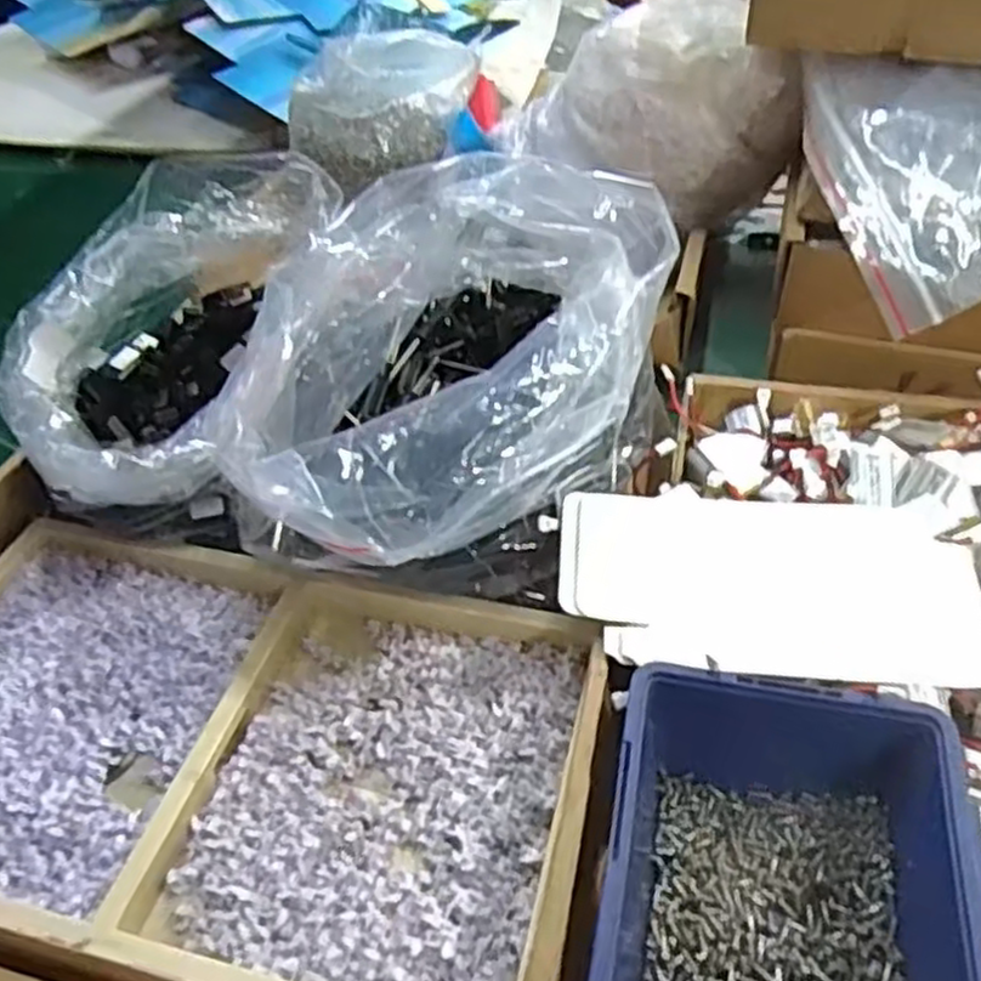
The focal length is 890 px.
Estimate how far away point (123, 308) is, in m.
0.43
